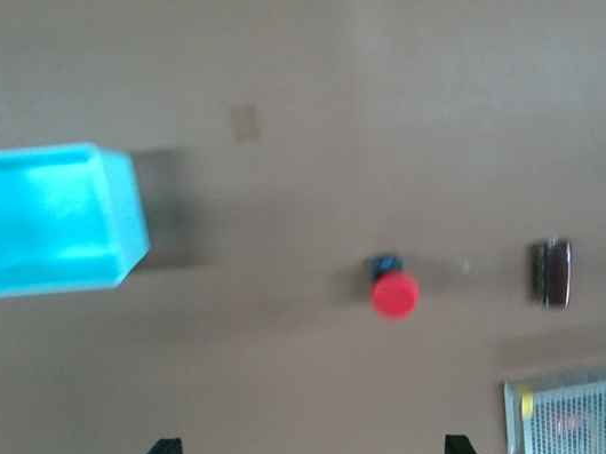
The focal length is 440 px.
[request] Which side edge, left or right, would the red button @ (395,294) leave the frame through if it took the longest horizontal path out?
[reply] Left.
[request] Dragging the cyan box @ (60,220) to the right in the image: away from the centre or toward the centre?
[reply] Toward the centre.
[request] If air were blown at the red button @ (395,294) from the photo's middle outward, which way would the red button @ (395,294) be pushed, left or right?
[reply] Right.
